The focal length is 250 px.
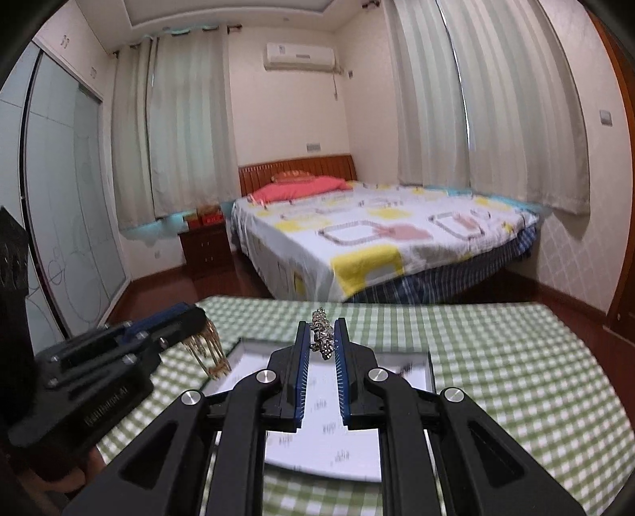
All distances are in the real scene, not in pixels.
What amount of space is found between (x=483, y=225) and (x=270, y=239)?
1.01 m

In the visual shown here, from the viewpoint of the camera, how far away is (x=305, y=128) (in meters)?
2.58

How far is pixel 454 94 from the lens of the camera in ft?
4.25

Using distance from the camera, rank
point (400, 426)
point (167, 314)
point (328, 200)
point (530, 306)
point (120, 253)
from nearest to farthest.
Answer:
1. point (400, 426)
2. point (167, 314)
3. point (530, 306)
4. point (328, 200)
5. point (120, 253)

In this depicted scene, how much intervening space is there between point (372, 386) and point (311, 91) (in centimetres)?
314.4

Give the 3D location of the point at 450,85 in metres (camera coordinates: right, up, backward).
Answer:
(0.958, 1.276, -1.284)

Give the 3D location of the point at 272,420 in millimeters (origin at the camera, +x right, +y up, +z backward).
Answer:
(-13, -47, -60)

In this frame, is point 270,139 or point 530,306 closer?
point 530,306

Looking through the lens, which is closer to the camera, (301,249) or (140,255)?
(301,249)

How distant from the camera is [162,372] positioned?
379mm

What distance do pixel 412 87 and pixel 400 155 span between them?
0.67 m

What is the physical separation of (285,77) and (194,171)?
4.944 ft

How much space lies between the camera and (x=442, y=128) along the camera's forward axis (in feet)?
4.93

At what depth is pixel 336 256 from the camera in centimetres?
65.2

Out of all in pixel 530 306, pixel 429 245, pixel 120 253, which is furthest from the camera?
pixel 120 253

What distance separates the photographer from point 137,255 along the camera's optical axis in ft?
6.95

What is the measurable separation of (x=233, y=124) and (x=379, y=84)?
1.55 meters

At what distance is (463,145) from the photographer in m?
1.43

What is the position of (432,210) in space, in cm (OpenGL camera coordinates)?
(58.2, 24.6, -113.9)

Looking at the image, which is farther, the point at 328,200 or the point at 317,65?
the point at 317,65

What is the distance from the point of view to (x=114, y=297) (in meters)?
1.65

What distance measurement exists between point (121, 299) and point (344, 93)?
11.083 feet

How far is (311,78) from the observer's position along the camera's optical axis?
2408mm
